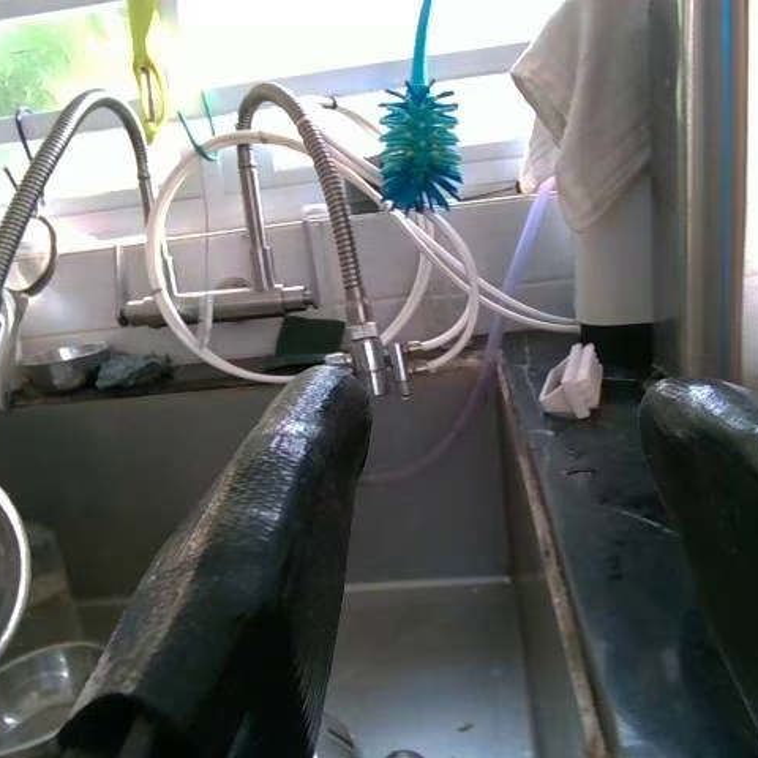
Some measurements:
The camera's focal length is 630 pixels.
The small steel bowl at (60, 370) has a width of 7.4 cm.
The camera sees the small steel bowl at (60, 370) at a depth of 58.4 cm.
